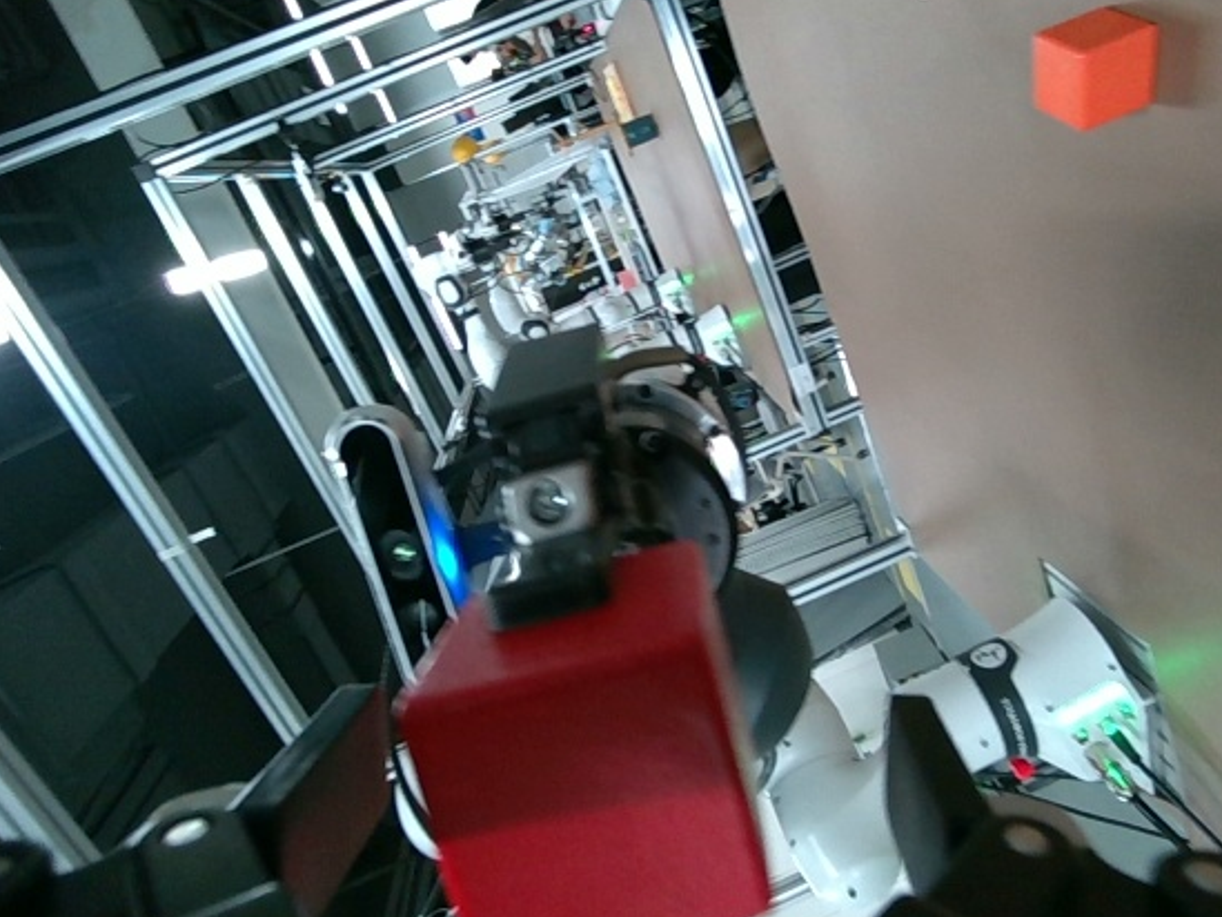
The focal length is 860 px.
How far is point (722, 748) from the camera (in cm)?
16.0
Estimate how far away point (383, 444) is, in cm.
28.4
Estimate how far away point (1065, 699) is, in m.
0.881
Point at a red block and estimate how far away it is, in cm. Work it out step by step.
Position in the image: (1091, 65)
Endpoints: (1096, 10), (1096, 125)
Size in pixels = 125 - 10 = 115 px
Real size ≈ 7.0 cm
Distance from the camera = focal length · real size / size in pixels = 860 · 7.0 / 115 = 52.3 cm
